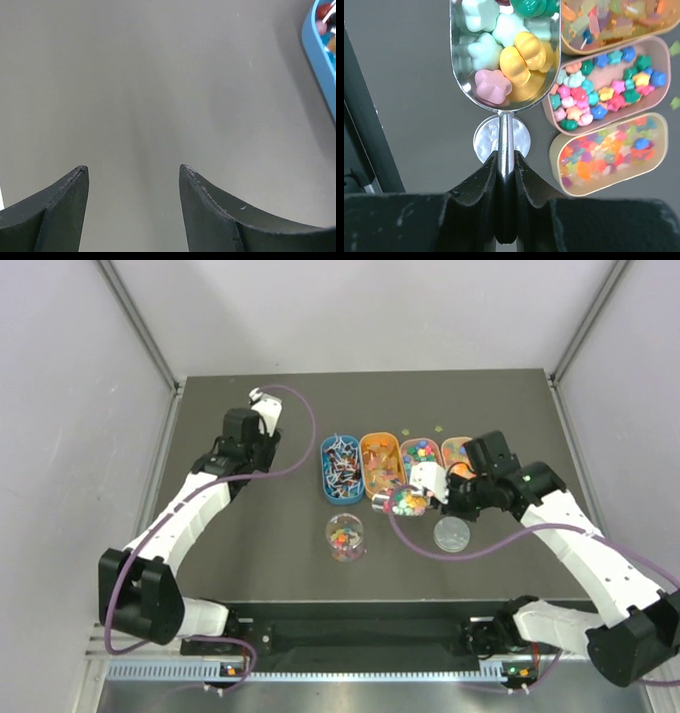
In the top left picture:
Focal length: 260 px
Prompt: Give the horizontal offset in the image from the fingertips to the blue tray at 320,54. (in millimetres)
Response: 163 mm right.

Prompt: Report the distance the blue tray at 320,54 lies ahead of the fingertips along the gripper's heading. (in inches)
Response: 4.6 in.

